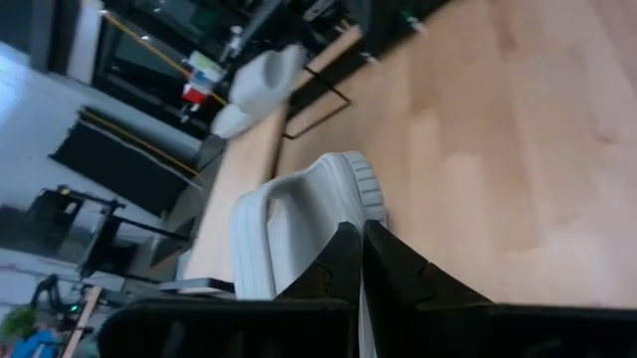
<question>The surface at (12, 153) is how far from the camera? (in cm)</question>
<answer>346.8</answer>
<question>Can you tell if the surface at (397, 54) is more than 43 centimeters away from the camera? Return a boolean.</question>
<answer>True</answer>
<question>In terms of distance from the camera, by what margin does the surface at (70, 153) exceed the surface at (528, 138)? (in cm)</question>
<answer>339.0</answer>
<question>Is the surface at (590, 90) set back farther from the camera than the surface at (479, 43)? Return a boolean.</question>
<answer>False</answer>
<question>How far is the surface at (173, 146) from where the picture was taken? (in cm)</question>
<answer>421.8</answer>
